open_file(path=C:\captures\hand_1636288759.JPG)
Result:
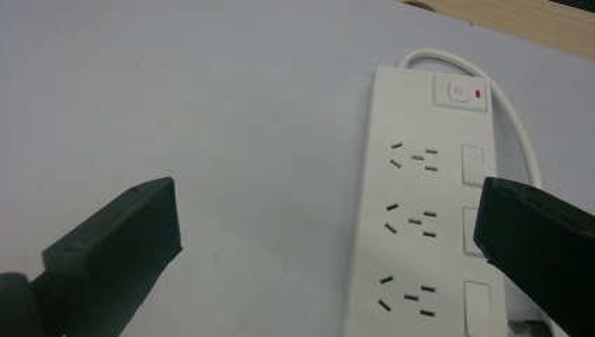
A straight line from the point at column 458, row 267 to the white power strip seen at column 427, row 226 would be 27 millimeters long.
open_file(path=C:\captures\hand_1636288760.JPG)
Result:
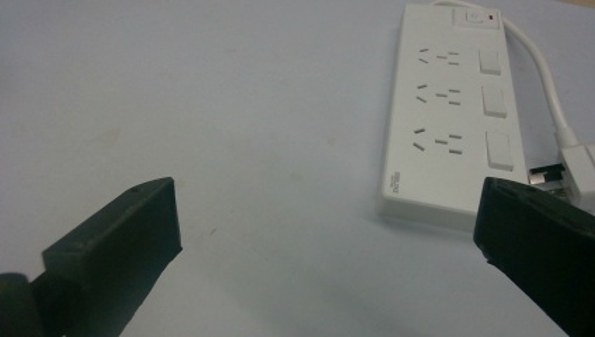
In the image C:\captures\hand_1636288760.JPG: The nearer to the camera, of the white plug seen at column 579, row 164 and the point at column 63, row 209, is the white plug seen at column 579, row 164.
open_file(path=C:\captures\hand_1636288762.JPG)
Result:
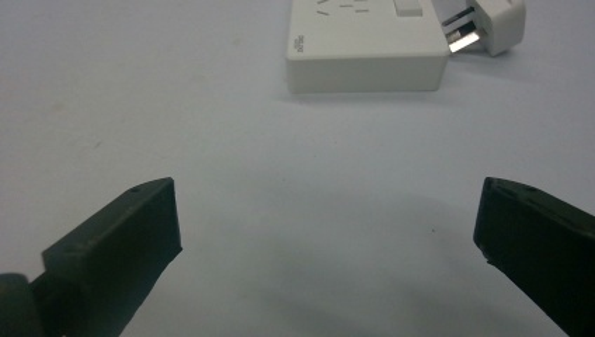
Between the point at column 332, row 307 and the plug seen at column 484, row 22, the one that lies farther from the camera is the plug seen at column 484, row 22.
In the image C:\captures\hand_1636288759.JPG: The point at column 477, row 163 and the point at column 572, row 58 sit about 162 millimeters from each other.
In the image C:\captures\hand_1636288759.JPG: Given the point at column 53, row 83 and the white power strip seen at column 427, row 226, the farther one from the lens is the point at column 53, row 83.
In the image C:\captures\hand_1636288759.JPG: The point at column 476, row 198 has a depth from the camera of 189 millimeters.
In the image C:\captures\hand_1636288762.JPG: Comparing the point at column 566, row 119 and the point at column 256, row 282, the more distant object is the point at column 566, row 119.
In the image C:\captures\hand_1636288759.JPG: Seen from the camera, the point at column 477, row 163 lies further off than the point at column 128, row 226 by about 130 millimeters.
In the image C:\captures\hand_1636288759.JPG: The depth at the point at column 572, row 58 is 260 millimeters.
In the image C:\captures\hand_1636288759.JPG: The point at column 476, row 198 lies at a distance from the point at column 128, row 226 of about 192 millimeters.
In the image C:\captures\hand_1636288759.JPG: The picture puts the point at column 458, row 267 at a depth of 173 millimeters.
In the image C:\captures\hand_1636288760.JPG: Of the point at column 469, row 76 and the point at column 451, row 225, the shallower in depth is the point at column 451, row 225.
